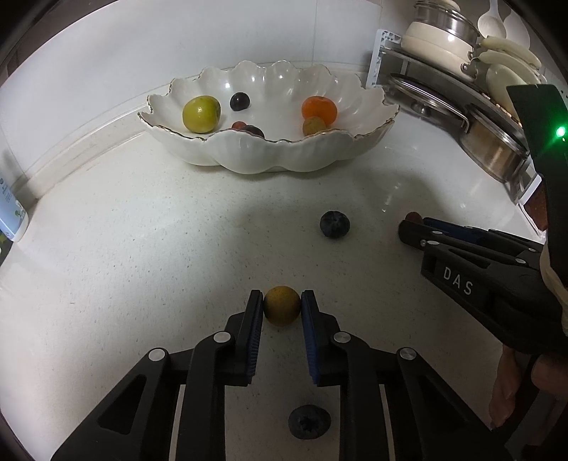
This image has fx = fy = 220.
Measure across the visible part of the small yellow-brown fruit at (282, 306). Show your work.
Real size ≈ 2.4 cm
Endpoints: (282, 285), (282, 327)
Size in the image = 327 - 285 = 42 px
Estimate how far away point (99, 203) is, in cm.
18.2
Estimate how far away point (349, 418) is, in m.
0.040
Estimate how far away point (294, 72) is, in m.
0.274
